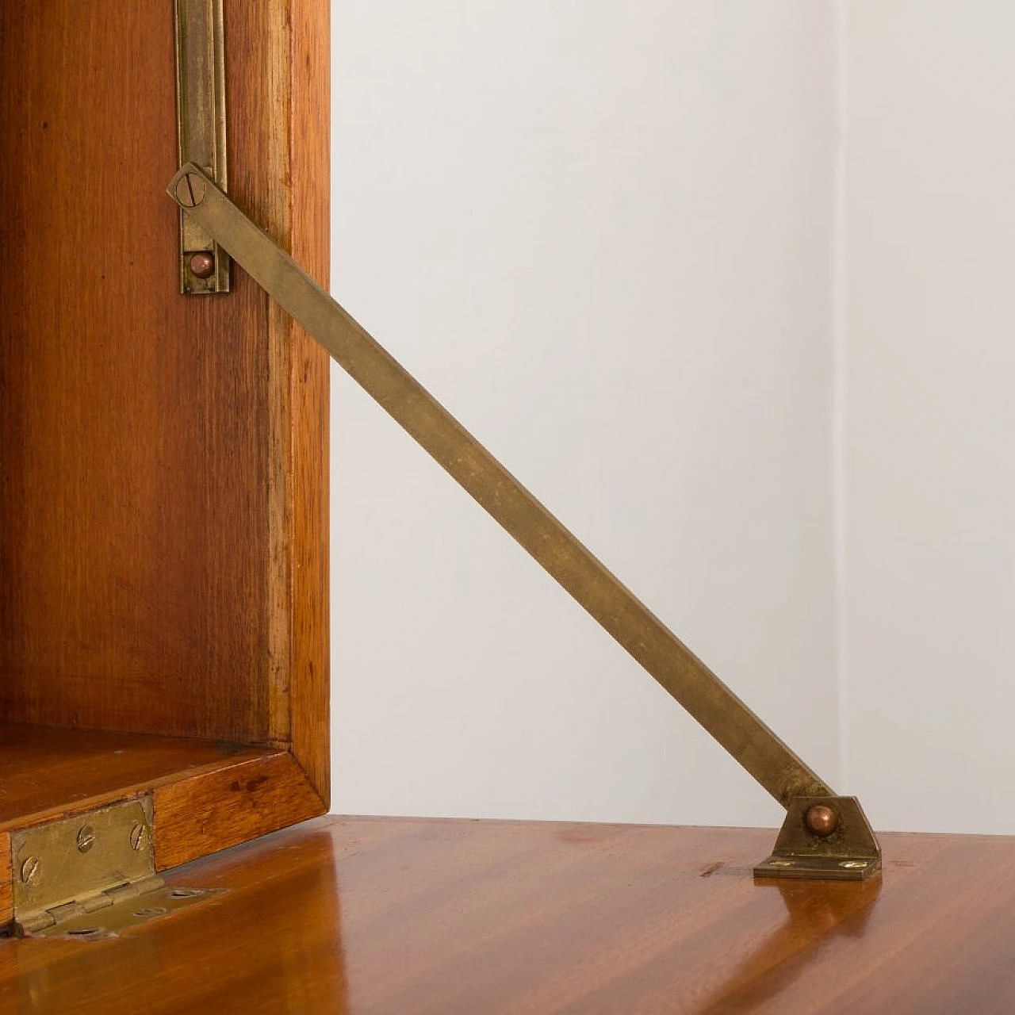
Q1. How far back from the lens is the brass mounting bracket at (x=91, y=874)? A rough figure will do.
A1. Approximately 64 cm

Q2. Tell me if the triangular brass base plate at (x=825, y=848) is nearer to the camera than 31 cm.
A2. No

Q3. From the camera, how far is the point at (x=50, y=385)? A rough figure will do.
A3. Approximately 76 cm

Q4. The point at (x=54, y=53): more than 40 cm from the lens or not?
A4. Yes

Q5. What's the 3D distance the triangular brass base plate at (x=825, y=848) to the brass mounting bracket at (x=91, y=874)? A rough figure will do.
A5. Approximately 20 cm

Q6. Estimate the camera's range to the point at (x=221, y=476). A rough figure will do.
A6. Approximately 73 cm

Q7. I'm wondering how far the point at (x=50, y=385) is from the point at (x=54, y=53). A rough figure will do.
A7. Approximately 10 cm

